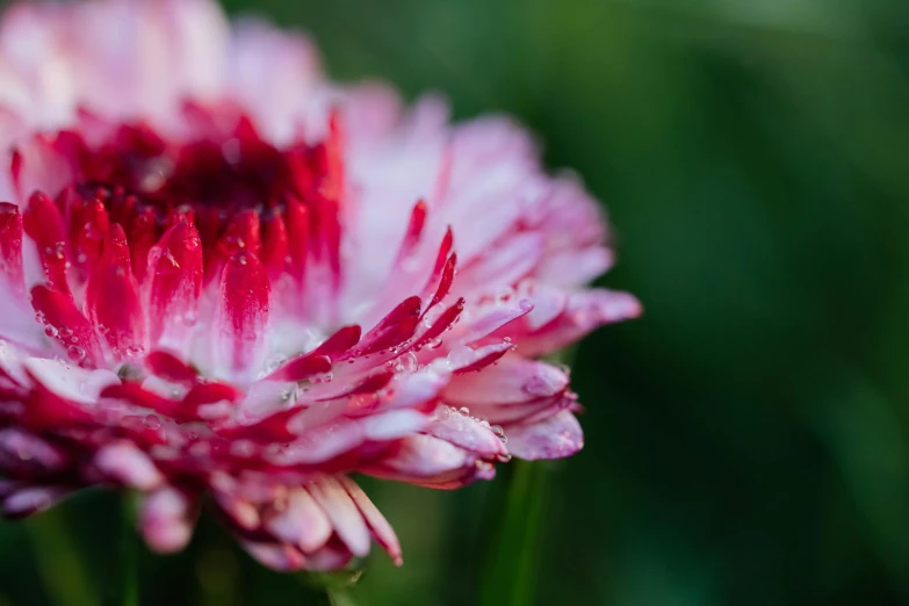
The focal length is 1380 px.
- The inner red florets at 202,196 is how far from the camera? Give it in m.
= 0.084
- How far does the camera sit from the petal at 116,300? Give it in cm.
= 6.4
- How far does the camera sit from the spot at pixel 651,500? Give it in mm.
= 98
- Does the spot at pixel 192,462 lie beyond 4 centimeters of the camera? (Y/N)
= Y
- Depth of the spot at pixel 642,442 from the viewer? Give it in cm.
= 10.1
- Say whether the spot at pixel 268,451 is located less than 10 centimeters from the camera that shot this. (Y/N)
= Y
